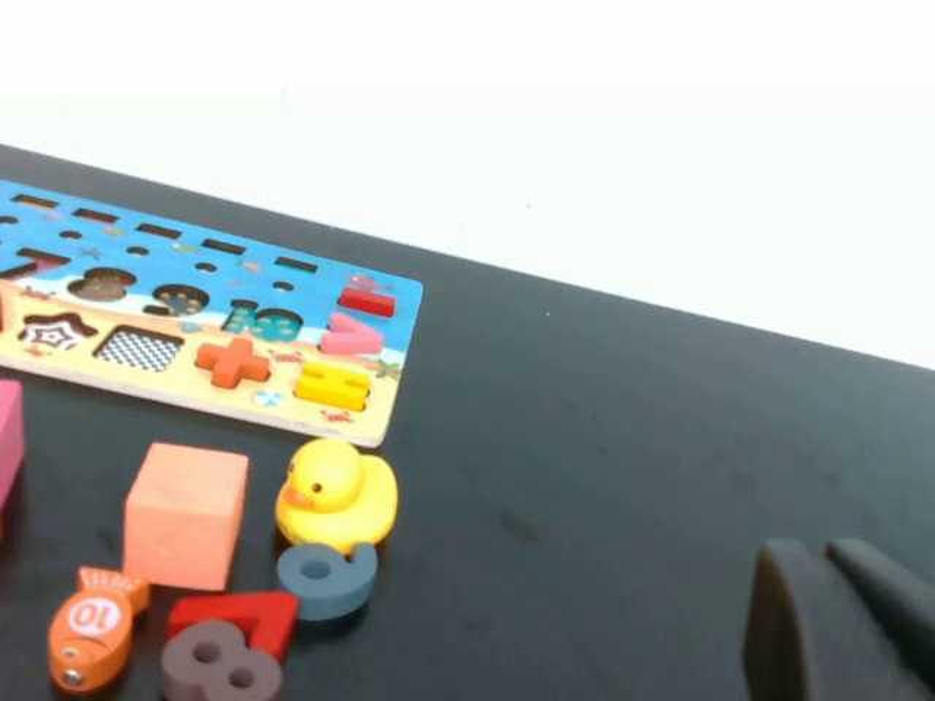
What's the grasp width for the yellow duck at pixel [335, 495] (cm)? About 4 cm.
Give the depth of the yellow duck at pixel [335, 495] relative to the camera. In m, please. About 0.31 m.
